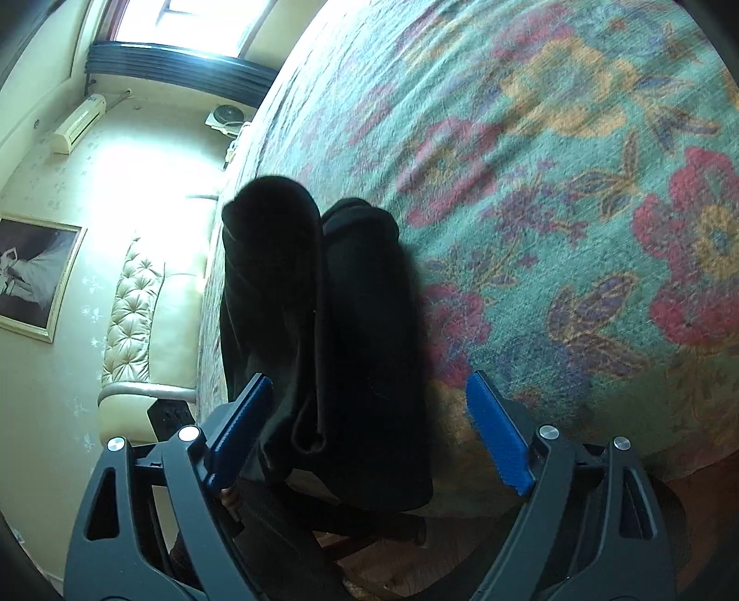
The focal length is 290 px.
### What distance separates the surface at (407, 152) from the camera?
7.3in

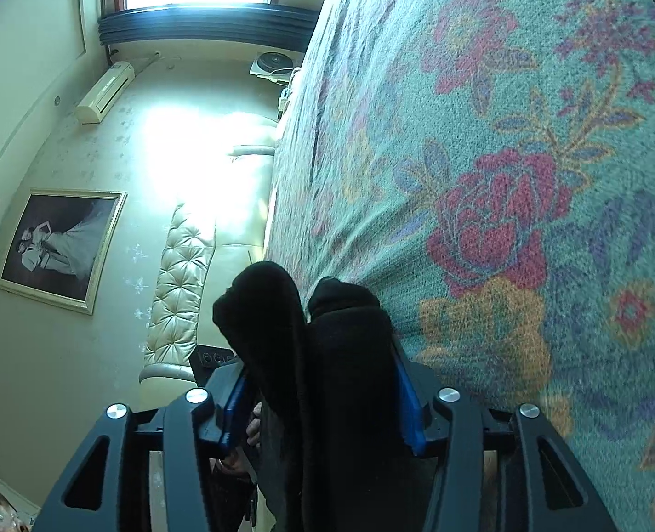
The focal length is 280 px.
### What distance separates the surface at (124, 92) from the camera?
75.3in

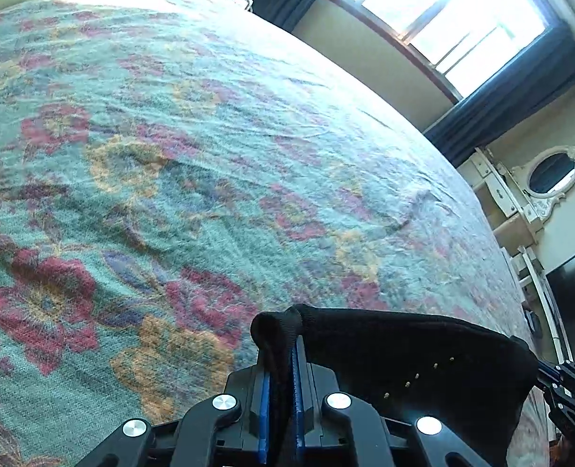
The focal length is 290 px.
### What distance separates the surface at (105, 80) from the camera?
10.4in

